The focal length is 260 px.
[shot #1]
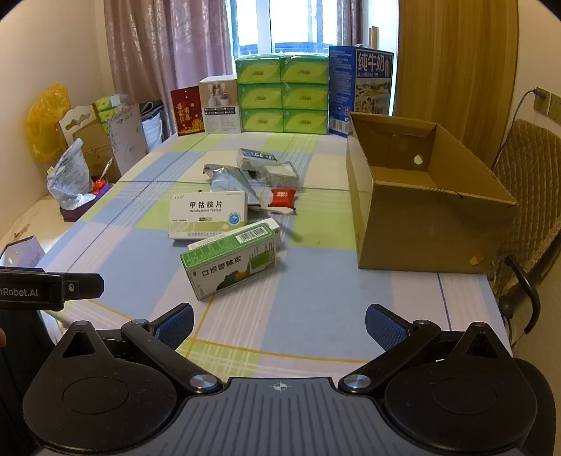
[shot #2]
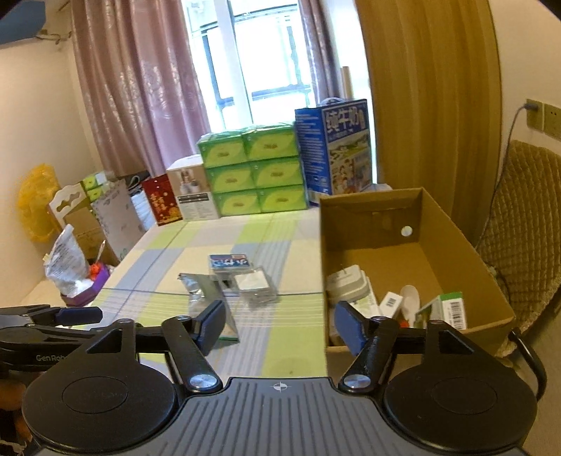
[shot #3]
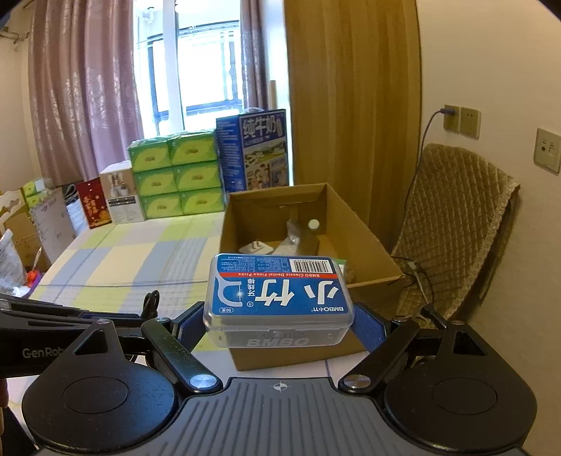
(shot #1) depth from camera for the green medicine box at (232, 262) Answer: 11.9 inches
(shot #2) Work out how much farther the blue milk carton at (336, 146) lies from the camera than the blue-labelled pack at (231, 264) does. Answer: 4.5 inches
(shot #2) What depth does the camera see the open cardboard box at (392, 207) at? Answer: 18.6 inches
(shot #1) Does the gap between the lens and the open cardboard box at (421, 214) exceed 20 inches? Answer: no
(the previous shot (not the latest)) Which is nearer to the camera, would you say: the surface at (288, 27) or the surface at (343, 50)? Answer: the surface at (343, 50)
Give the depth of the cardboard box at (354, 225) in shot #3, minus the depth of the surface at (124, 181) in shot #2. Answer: -38.1 inches
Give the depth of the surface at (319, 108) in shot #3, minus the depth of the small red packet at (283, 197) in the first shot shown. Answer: 12.5 inches
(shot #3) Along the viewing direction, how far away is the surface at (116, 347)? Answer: 2.5 inches
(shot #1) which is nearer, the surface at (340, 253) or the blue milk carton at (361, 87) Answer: the surface at (340, 253)
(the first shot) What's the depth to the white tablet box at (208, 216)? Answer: 14.8 inches
